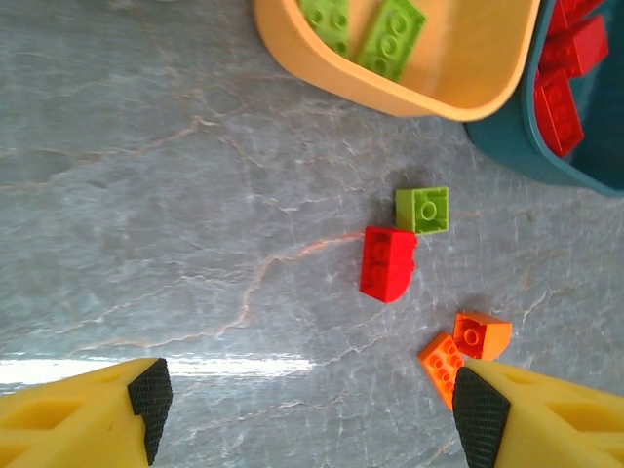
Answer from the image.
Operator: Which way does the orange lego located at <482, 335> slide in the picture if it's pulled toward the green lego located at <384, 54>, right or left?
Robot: left
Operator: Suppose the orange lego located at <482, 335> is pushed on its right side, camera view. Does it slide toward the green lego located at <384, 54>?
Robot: yes
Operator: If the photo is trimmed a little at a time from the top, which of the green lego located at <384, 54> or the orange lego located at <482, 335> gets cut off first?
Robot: the green lego
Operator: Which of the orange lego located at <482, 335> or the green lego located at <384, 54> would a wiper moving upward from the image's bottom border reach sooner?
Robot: the orange lego
